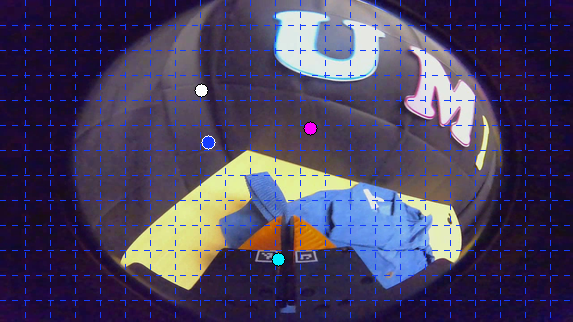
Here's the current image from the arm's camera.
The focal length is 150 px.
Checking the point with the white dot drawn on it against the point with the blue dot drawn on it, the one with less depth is the point with the white dot drawn on it.
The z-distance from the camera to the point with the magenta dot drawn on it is 39.6 centimetres.
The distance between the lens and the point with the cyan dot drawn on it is 6.8 centimetres.
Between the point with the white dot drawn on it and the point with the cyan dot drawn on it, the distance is 59.8 centimetres.
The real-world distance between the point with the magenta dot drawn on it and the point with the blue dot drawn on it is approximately 44.6 centimetres.
